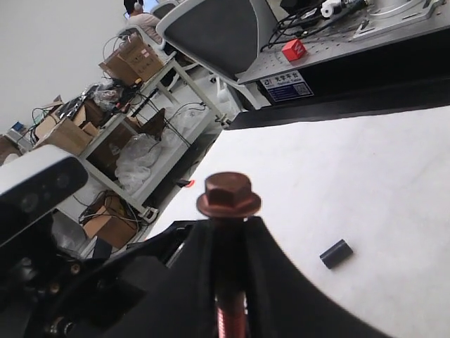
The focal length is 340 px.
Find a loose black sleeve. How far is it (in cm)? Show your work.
Pixel: (336, 253)
Edges: (324, 264), (348, 245)
Apparent size = sqrt((348 - 324)^2 + (264 - 245)^2) = 31 px
Actual size: about 3.5 cm
Distance = focal length * actual size / apparent size = 340 * 3.5 / 31 = 38.4 cm
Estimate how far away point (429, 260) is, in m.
0.329
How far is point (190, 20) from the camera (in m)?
1.181
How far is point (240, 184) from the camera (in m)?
0.105
